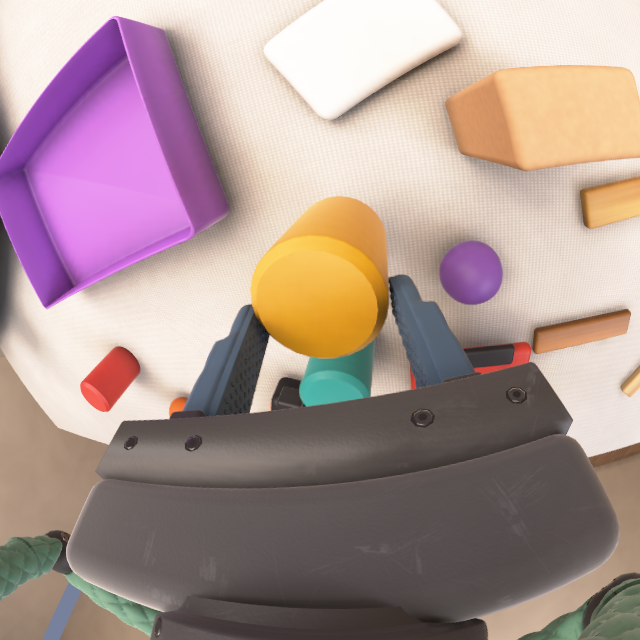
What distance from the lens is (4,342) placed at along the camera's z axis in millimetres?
586

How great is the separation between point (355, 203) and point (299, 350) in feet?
0.313

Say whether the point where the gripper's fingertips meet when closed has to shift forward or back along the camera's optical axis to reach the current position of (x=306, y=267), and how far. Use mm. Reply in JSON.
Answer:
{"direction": "back", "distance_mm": 31}

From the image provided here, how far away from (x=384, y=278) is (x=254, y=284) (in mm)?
55

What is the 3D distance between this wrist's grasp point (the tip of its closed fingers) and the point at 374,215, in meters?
0.072

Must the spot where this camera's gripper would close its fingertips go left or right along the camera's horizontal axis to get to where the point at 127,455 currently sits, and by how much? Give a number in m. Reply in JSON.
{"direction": "left", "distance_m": 0.051}

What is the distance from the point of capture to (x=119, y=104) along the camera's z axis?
0.741 ft

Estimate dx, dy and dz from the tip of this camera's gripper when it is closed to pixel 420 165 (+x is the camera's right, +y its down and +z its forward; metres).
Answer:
(0.080, -0.122, 0.076)

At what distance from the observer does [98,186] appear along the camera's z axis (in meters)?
0.283

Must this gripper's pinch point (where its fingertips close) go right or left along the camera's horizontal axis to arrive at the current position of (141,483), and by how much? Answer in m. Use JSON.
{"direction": "left", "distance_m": 0.044}

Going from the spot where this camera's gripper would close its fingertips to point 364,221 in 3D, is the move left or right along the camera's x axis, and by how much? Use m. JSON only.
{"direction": "right", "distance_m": 0.020}

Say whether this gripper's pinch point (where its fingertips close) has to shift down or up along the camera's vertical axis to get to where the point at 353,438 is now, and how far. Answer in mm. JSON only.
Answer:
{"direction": "down", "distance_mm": 29}

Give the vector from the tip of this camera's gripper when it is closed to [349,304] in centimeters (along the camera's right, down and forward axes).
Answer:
(0.9, 0.0, -2.5)

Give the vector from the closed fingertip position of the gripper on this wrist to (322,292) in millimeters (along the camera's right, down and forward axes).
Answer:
(-2, -5, -26)

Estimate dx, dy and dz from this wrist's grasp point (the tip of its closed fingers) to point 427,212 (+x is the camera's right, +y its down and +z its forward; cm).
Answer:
(9.0, -8.7, 9.6)

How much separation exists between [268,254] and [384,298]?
0.167ft

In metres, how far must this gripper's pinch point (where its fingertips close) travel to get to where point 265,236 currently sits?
0.166

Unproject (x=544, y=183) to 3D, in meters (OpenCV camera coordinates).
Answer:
(0.198, -0.121, 0.207)

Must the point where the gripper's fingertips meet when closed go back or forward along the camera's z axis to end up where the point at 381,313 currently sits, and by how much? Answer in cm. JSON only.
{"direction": "back", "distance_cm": 2.4}

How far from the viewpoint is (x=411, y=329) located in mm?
104
